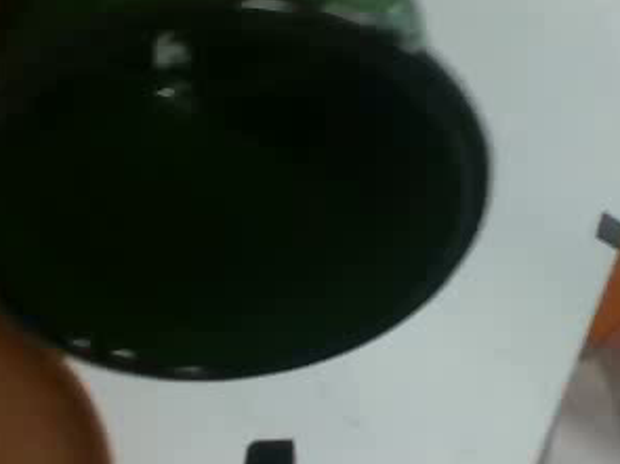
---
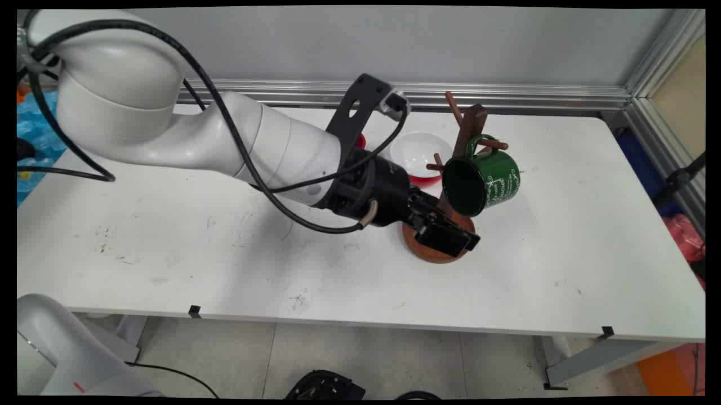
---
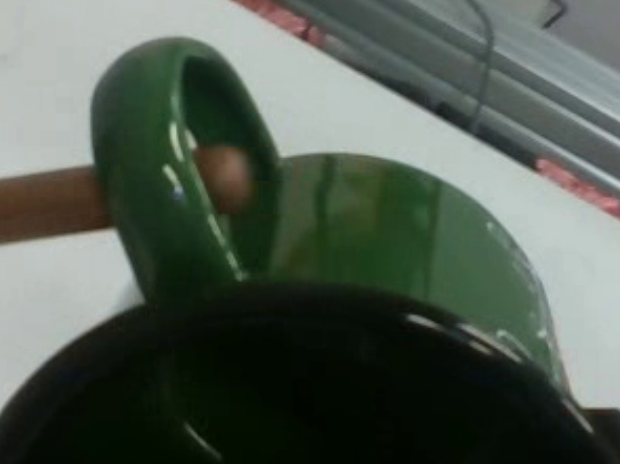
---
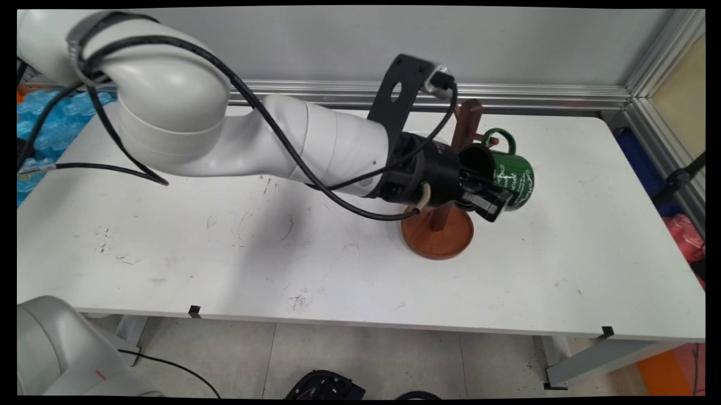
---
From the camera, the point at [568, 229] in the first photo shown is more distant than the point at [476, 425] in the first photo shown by 7.8 cm.
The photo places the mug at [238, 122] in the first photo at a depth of 27.8 cm.
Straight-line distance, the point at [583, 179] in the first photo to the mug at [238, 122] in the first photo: 33.9 cm.
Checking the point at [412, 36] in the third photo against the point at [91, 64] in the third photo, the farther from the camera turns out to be the point at [412, 36] in the third photo.
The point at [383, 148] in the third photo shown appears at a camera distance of 68.3 cm.
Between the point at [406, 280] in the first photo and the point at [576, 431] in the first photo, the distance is 109.6 cm.
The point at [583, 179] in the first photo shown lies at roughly 58.5 cm from the camera.
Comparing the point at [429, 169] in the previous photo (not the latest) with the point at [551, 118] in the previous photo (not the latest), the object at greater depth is the point at [551, 118] in the previous photo (not the latest).
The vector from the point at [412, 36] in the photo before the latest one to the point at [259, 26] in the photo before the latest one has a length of 21.5 cm.
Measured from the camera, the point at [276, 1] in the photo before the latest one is 92.6 cm away.
